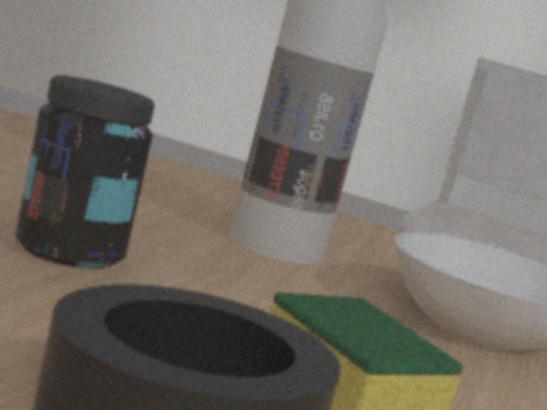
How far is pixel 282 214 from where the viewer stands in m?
0.72

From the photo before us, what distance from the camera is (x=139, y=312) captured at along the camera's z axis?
409mm

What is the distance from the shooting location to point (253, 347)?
416 millimetres

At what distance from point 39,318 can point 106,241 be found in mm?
100

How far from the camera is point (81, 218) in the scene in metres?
0.57

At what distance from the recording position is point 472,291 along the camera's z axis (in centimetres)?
59.5

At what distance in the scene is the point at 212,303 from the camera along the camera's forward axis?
0.43 m

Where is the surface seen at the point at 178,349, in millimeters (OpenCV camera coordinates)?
(-41, 63, 423)

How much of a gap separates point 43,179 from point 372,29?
0.867 ft

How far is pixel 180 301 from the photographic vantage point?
41.9 cm

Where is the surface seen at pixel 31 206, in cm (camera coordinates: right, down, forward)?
(-13.9, 0.2, 58.2)

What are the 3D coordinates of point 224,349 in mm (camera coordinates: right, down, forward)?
(-21, 63, 422)

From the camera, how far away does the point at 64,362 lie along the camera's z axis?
34.9 centimetres

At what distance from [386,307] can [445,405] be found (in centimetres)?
20.1

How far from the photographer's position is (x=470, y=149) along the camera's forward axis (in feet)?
8.21

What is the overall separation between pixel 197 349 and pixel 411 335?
0.13m

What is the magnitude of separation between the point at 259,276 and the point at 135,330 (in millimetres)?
262

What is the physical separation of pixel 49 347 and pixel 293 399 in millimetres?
93
